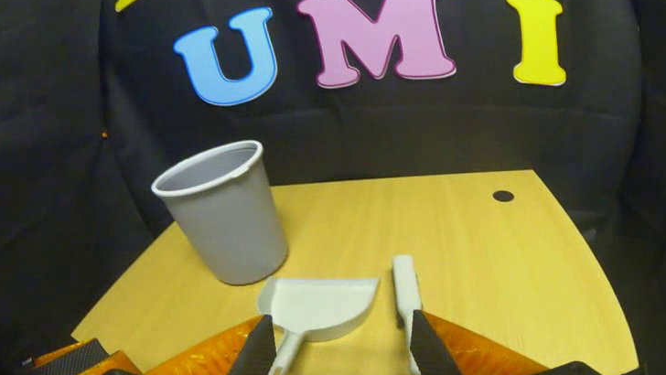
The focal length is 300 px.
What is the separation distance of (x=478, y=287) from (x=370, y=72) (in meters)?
0.494

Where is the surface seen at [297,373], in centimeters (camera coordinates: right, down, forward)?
(-4.6, 26.9, 30.3)

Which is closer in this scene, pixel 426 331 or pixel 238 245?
pixel 426 331

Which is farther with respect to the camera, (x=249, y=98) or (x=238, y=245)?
(x=249, y=98)

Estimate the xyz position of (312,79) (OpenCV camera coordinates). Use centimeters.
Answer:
(-4.4, -26.3, 58.7)

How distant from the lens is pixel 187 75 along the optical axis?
0.618m

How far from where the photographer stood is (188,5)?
0.496m

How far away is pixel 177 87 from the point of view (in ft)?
2.106

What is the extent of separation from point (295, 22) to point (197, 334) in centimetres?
67.4

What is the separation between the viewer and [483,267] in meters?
0.421

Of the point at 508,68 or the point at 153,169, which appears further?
the point at 153,169

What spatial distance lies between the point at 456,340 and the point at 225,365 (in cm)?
9.3

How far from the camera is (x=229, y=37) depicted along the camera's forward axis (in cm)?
54.8

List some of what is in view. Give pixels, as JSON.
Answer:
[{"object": "broom", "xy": [406, 293]}, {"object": "counter", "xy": [527, 300]}]

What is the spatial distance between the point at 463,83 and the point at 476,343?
22.60 inches

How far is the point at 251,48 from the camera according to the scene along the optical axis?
1.839 feet

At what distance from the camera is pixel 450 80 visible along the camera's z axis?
0.528 m

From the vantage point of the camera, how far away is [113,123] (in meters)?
0.697
